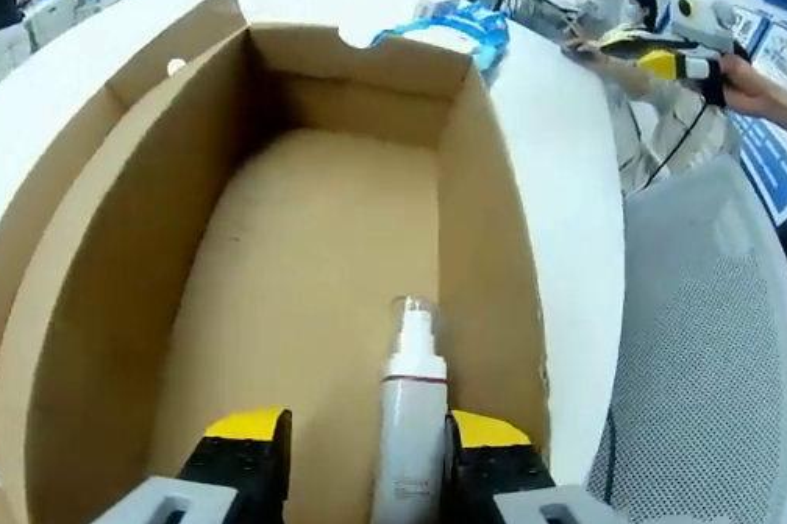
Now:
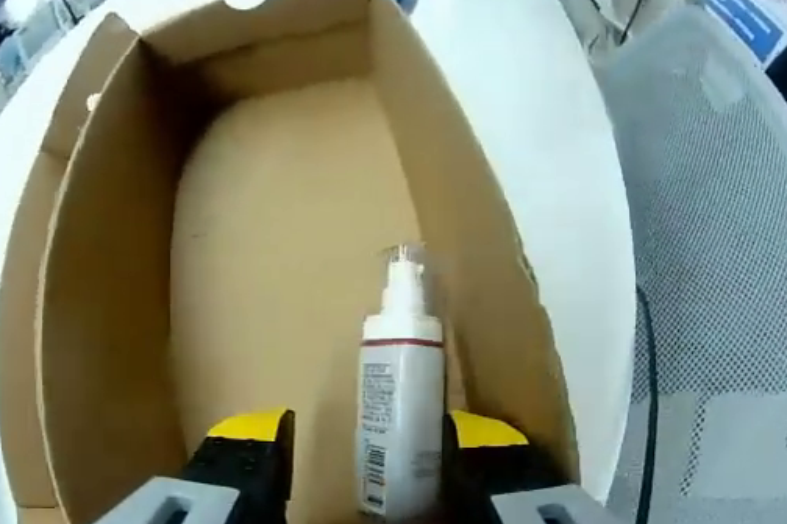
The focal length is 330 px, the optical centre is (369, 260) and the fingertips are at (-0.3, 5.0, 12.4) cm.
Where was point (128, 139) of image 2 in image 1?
[206, 121]
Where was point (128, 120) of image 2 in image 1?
[213, 103]
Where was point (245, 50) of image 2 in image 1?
[336, 83]
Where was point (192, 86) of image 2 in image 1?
[273, 96]
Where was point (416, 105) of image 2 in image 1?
[477, 195]
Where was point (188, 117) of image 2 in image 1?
[255, 124]
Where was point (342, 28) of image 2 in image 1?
[428, 98]
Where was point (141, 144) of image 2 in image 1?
[213, 130]
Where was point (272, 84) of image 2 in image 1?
[344, 124]
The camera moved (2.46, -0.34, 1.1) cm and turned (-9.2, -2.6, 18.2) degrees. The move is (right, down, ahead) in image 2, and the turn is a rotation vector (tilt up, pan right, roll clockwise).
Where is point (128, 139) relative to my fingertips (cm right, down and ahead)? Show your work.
In image 1: (206, 121)
Lens distortion: too large to triangulate
Depth by eye ≈ 13.9 cm
Right of the camera ≈ -13.5 cm
Down from the camera ≈ -6.8 cm
From the fingertips = (right, down, depth) - fingertips = (-13.5, -6.8, 13.9) - (-0.3, 5.0, 12.4) = (-13.2, -11.8, 1.5) cm
Would closing now pinch that exact spot? no
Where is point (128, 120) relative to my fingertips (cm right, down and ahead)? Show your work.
In image 1: (213, 103)
Lens distortion: too large to triangulate
Depth by eye ≈ 13.7 cm
Right of the camera ≈ -13.6 cm
Down from the camera ≈ -7.9 cm
From the fingertips = (right, down, depth) - fingertips = (-13.6, -7.9, 13.7) - (-0.3, 5.0, 12.4) = (-13.3, -12.9, 1.3) cm
Would closing now pinch that exact spot? no
